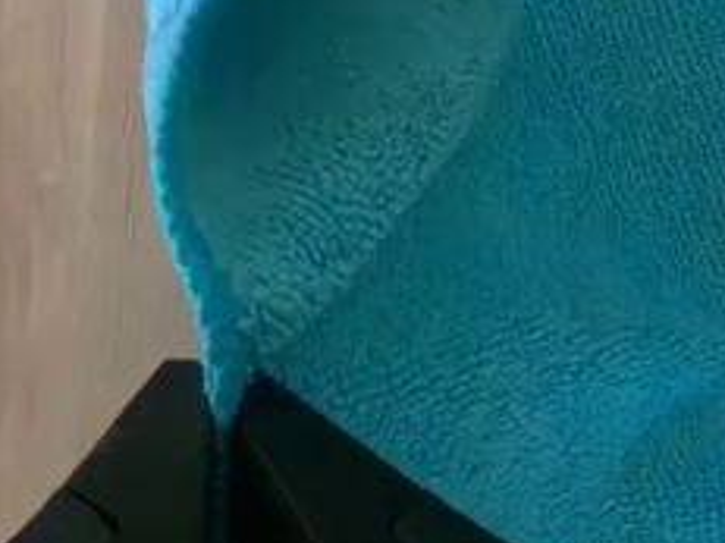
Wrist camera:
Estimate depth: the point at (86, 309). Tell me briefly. Its depth is about 22.9cm.
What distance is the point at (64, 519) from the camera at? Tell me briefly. I'd estimate 6.8cm.
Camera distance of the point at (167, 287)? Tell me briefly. Depth: 22.7cm.
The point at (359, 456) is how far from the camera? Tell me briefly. 8.4cm from the camera.
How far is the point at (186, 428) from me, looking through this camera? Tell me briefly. Looks like 8.6cm.
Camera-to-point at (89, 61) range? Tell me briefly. 22.6cm from the camera.
